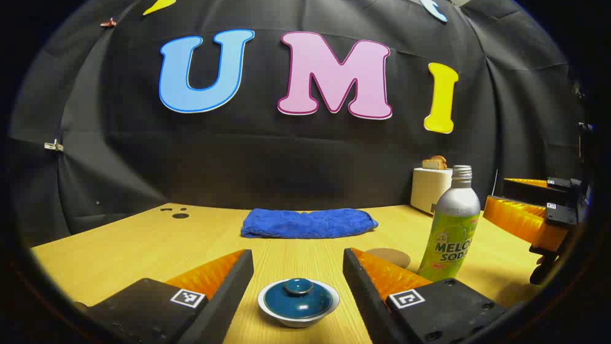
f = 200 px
From where this photo was taken, how far away is the surface at (143, 238) (millimeters)? A rough figure will do. Return JSON.
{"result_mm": 317}
Find the distance between the folded blue cloth at pixel (309, 223) and the camera. In millimeters, please. A rough figure will do. Return JSON.
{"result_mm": 480}
What's the camera depth reading for the bottle at pixel (452, 225) (millimeters)? A rough figure will do. Return JSON.
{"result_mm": 156}
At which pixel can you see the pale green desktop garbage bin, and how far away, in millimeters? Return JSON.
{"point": null, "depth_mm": null}
